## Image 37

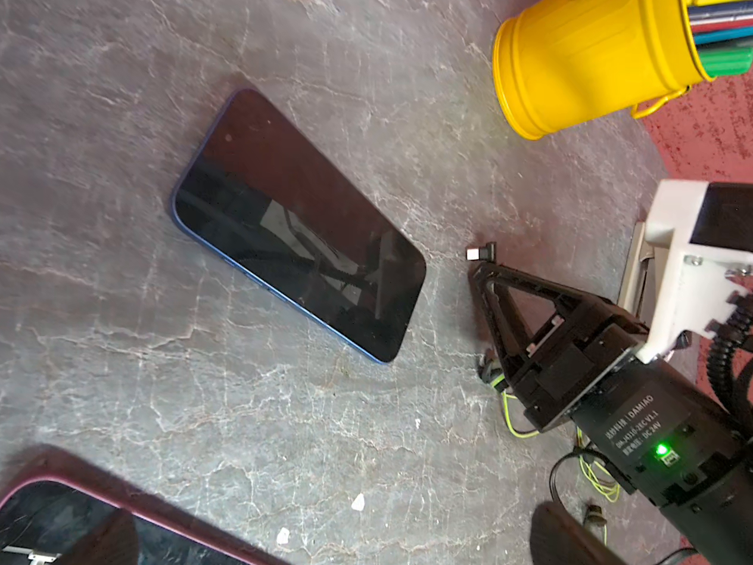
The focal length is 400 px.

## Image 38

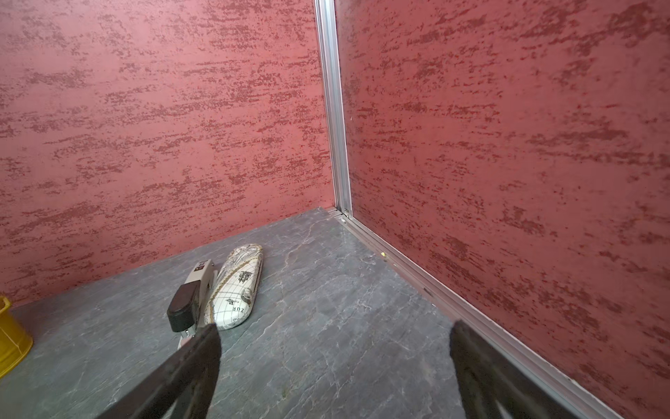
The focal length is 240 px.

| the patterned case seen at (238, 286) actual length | 14.2 cm |
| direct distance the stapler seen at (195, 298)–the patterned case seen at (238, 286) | 5.2 cm |
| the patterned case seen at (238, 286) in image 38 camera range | 32.7 cm |
